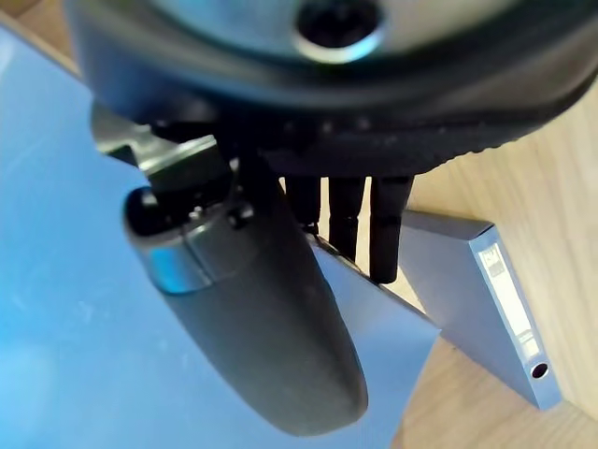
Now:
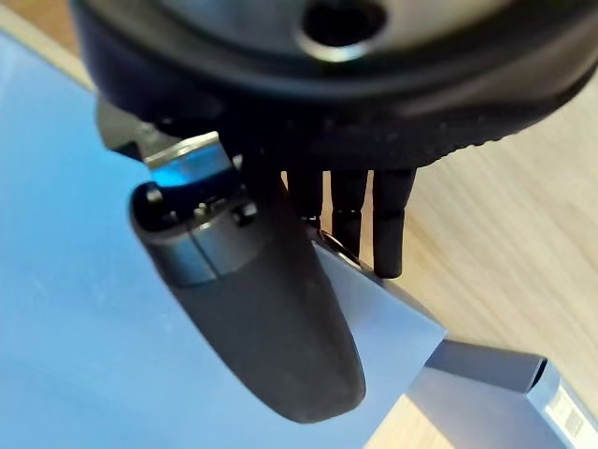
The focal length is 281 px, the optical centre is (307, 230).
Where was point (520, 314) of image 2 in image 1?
[484, 197]
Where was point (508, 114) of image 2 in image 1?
on the gripper
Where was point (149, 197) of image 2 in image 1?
on the gripper
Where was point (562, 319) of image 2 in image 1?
[508, 200]
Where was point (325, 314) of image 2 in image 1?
on the gripper
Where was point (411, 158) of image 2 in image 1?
on the gripper
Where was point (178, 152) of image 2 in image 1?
moved
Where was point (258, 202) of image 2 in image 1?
on the gripper
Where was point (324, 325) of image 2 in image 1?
on the gripper
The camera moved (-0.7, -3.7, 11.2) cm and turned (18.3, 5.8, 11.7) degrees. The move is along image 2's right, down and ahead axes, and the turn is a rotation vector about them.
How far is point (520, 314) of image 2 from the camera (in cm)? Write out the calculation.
In image 1: (484, 197)
Lens distortion: small
Without the rotation = (484, 197) rotated by (-18.3, -5.8, -11.7) degrees = (445, 256)
Shift in x = 445 - 520 = -75 px
Pixels from centre = 445 - 307 = 138 px
Depth = (focal length * move right - pixels from centre * move ahead) / shift = (281 * (-0.7) - 138 * 11.2) / (-75) = (-196.7 - 1545.6) / (-75) = -1742.3 / (-75) = 23.2 cm
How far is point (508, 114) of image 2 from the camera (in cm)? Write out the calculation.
In image 1: it moves with the camera, so can't triangulate
Estimated depth ~ 5.3 cm
